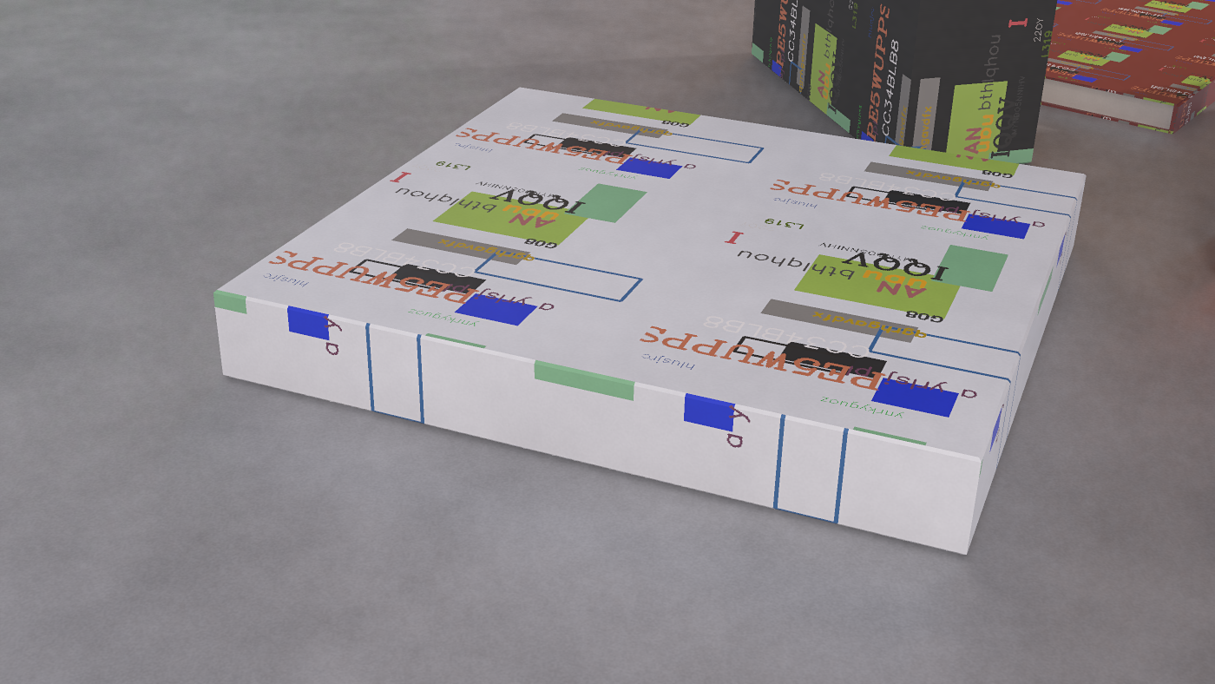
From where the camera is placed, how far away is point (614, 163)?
1.700 ft

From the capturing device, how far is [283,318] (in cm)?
42.0

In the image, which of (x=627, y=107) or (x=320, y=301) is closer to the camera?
(x=320, y=301)

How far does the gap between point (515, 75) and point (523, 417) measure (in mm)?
324

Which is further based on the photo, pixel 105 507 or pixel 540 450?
pixel 540 450

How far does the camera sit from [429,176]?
0.505m

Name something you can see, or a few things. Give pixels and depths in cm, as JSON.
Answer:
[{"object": "box", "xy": [684, 305], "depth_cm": 42.2}]

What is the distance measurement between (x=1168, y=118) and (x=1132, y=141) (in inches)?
0.91

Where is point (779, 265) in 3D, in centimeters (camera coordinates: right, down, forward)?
(5.2, -2.3, 44.7)

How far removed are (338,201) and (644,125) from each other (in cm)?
11.7

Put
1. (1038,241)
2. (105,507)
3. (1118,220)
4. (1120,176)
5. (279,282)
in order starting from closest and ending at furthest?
(105,507) → (279,282) → (1038,241) → (1118,220) → (1120,176)

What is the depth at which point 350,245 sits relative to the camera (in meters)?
0.455

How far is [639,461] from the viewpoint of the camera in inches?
15.48

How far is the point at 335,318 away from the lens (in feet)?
1.355

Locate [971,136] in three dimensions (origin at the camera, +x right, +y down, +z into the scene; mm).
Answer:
(144, -81, 589)

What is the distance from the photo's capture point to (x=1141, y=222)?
55.2 centimetres

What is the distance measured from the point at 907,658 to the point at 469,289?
16.7cm

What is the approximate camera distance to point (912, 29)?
1.851 feet
